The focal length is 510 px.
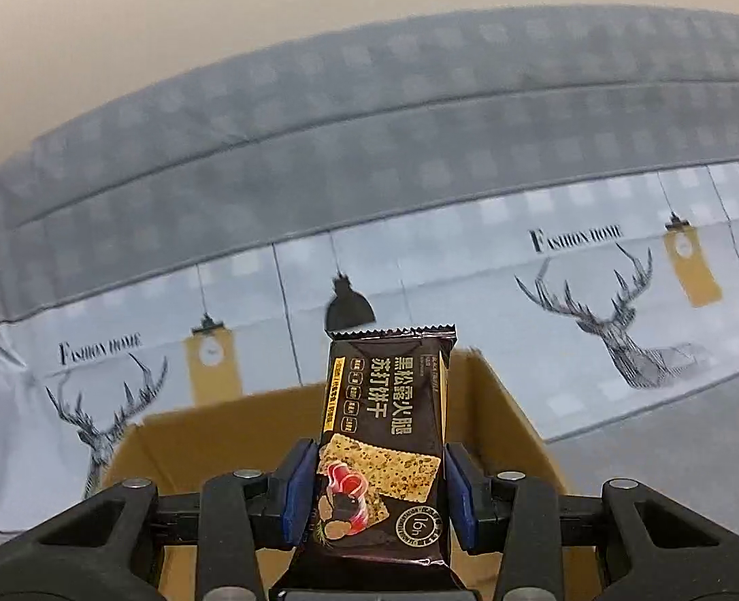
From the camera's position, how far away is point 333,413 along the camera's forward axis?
0.15 meters

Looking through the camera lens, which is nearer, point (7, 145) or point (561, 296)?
point (561, 296)

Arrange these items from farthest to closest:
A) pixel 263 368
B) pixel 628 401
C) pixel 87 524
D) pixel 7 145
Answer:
pixel 7 145 > pixel 263 368 > pixel 628 401 > pixel 87 524

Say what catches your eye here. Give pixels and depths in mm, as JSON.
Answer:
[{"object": "deer-print cover", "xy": [610, 313], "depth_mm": 555}, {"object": "dark brown cracker packet", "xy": [386, 442], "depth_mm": 135}]

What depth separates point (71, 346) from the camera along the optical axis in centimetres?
57.9

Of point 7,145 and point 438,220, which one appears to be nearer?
point 438,220

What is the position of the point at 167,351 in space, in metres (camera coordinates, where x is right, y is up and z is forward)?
(-0.243, -0.058, 0.571)

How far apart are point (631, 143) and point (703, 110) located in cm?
15.6

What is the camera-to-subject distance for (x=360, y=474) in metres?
0.13

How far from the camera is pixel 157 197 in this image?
1.930 feet

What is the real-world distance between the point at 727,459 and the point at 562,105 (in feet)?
1.52

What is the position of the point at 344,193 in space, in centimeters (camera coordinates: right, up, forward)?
(-3.0, 12.7, 59.4)

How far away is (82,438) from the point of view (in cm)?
53.6

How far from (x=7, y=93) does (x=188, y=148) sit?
463mm

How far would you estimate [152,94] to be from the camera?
1.901ft

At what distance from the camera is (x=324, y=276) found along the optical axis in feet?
1.92

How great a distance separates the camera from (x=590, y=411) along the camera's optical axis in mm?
468

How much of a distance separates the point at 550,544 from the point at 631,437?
41.9cm
